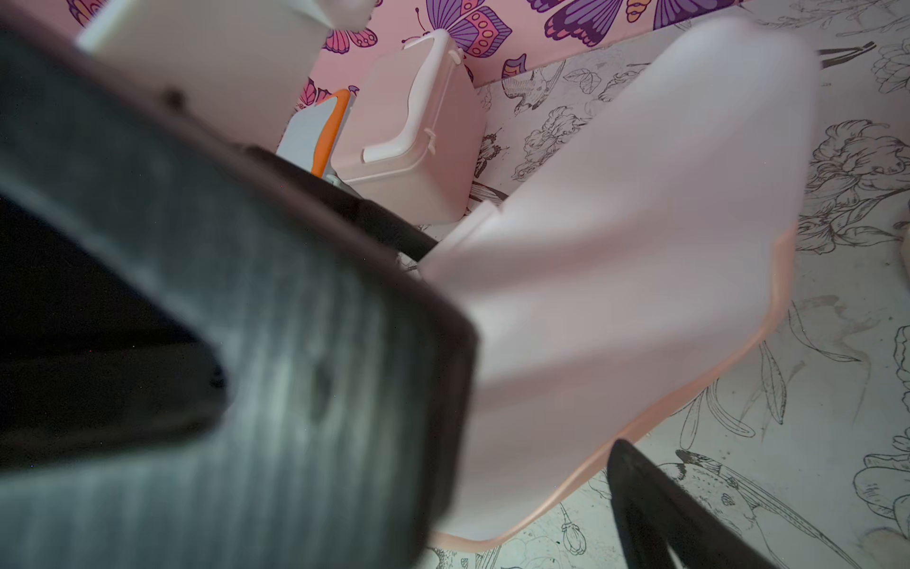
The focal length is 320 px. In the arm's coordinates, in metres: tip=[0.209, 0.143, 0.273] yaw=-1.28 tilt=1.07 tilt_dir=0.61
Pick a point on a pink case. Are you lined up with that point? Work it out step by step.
Pink case: pixel (409, 143)
Going straight down, the gripper lands at: (592, 472)
Gap right in the image ≈ -0.115 m
Gap up in the image ≈ 0.316 m
Image right, in the arm's axes = (cos(yaw), sin(yaw)) = (cos(-1.28), sin(-1.28)) = (0.287, -0.958)
Image up, in the arm's axes = (-sin(yaw), cos(yaw)) = (0.958, 0.287)
Move = gap right × image right + gap up × image up = -0.115 × (0.287, -0.958) + 0.316 × (0.958, 0.287) = (0.270, 0.201) m
New position = tip + move = (0.209, 0.143) + (0.270, 0.201) = (0.479, 0.344) m
Distance to move = √(0.270² + 0.201²) = 0.337 m
Lined up (within 0.02 m)? 0.337 ≥ 0.02, so no
